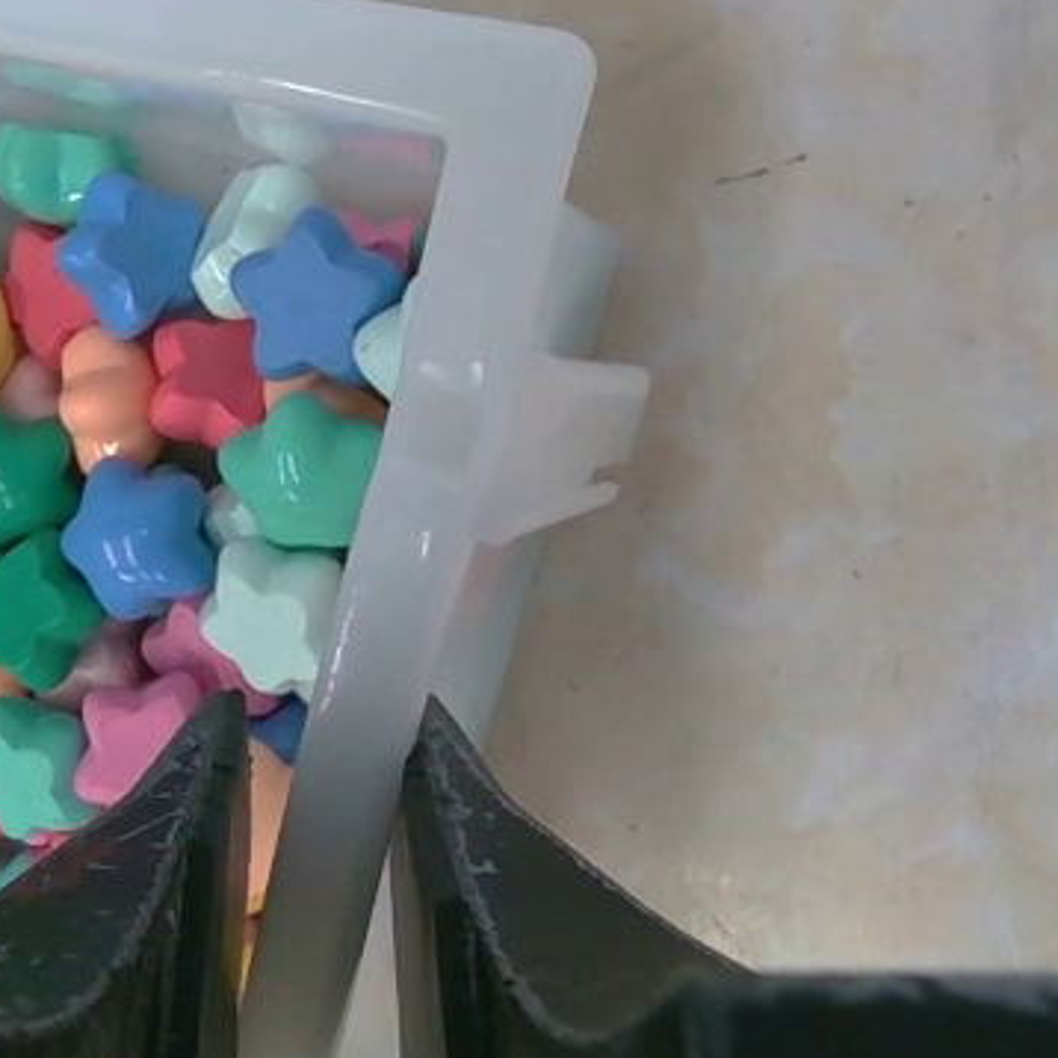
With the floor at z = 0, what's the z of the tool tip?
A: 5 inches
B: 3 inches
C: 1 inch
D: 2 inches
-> D
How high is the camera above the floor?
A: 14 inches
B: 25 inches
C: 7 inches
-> C
